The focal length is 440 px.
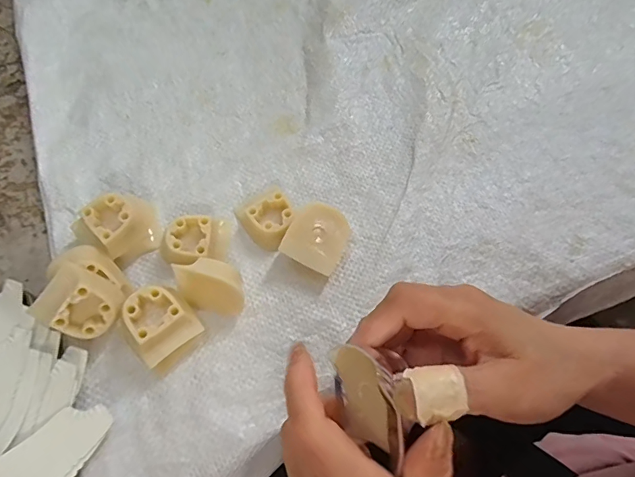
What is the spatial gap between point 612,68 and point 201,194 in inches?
14.44

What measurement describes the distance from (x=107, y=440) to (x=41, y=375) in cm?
5.4

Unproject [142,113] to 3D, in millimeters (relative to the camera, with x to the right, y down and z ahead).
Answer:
(-141, -101, 359)

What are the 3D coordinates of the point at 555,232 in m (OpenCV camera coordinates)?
(0.174, -0.004, 0.325)

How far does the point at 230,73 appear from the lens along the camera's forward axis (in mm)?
380

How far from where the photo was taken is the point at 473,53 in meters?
0.39

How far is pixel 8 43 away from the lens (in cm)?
39.0

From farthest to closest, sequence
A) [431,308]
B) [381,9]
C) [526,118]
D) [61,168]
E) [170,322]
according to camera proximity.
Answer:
[381,9], [526,118], [61,168], [170,322], [431,308]

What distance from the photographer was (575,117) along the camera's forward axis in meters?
0.37

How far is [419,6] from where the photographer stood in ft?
1.37

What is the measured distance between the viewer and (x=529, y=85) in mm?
380

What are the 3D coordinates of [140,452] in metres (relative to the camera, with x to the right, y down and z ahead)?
(-0.103, 0.125, 0.259)

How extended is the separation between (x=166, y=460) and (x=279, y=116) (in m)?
0.26

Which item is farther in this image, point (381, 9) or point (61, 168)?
point (381, 9)

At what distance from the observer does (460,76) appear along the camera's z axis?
0.38 meters

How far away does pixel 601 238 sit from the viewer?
1.060ft

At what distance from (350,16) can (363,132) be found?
0.12 m

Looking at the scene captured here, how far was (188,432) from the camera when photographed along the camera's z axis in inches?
10.33

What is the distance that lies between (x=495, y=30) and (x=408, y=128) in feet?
0.46

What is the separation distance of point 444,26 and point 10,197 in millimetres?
388

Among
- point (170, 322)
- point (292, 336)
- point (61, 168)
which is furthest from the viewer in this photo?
point (61, 168)

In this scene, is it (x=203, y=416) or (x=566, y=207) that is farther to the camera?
(x=566, y=207)

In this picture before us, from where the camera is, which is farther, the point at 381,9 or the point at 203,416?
the point at 381,9
